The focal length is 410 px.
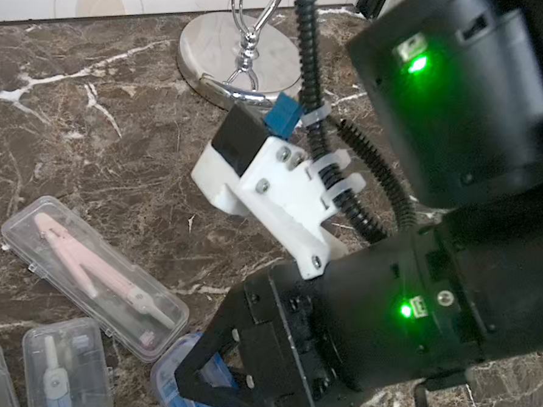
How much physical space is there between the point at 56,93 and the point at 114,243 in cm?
16.1

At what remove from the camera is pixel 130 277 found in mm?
283

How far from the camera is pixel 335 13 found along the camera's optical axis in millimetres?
640

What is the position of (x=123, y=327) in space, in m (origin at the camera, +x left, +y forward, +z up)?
(0.100, 0.261, -0.078)

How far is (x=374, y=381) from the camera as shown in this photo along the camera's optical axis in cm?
16.0

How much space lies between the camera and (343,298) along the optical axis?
163mm

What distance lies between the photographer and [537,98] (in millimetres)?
113

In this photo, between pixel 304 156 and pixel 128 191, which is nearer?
pixel 304 156

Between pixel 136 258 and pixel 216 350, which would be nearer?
pixel 216 350

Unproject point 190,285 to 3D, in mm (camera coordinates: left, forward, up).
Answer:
(63, 306, -60)

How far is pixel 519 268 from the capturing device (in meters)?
0.130

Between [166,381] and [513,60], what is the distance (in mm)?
224

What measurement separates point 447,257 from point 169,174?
26.9 cm

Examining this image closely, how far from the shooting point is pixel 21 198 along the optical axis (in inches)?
12.03

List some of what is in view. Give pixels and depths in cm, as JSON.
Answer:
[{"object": "pink compass case", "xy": [98, 272], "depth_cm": 27.6}]

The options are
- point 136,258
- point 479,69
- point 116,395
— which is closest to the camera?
point 479,69

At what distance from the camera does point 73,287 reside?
264 mm

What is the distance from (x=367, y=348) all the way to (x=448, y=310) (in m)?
0.033
